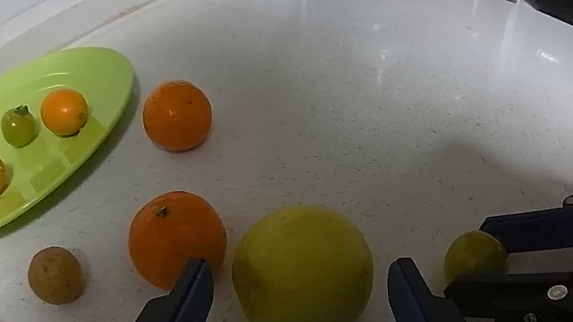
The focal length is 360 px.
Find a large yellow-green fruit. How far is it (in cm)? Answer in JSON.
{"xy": [303, 265], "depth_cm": 10.7}
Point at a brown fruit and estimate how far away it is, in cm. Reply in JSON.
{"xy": [55, 275], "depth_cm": 12.6}
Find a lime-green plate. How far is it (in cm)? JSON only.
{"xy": [100, 73], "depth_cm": 25.6}
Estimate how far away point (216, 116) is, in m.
0.233
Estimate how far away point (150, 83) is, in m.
0.266
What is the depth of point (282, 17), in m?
0.353
